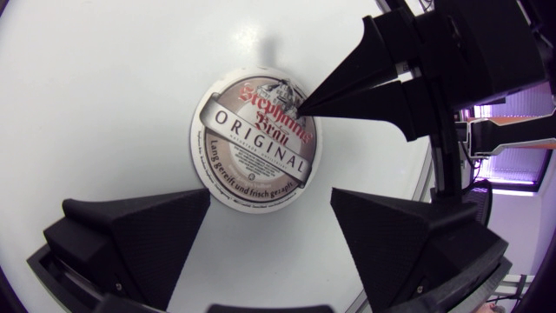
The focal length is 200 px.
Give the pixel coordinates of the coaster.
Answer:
[253,143]

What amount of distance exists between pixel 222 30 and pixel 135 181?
11.1cm

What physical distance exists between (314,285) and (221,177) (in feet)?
0.50

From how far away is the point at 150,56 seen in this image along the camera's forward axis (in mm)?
95

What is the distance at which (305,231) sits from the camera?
0.15 m

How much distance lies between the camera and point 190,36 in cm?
10.7

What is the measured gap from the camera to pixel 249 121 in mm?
126

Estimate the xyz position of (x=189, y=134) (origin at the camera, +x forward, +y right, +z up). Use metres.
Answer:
(0.109, -0.046, 0.004)

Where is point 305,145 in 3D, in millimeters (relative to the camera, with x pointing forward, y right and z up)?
(148, 28, -3)

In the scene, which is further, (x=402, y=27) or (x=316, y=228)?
(x=316, y=228)

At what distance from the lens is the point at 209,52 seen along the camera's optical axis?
4.48 inches

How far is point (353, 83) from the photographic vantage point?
0.318 ft

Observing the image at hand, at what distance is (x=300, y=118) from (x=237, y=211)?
0.262 feet

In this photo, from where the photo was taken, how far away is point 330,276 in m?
0.17

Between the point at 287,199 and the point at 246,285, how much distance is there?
79 millimetres

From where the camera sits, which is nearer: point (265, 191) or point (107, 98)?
point (107, 98)

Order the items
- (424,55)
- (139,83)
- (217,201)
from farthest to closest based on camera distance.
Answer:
(217,201), (139,83), (424,55)

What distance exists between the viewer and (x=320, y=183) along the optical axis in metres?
0.16
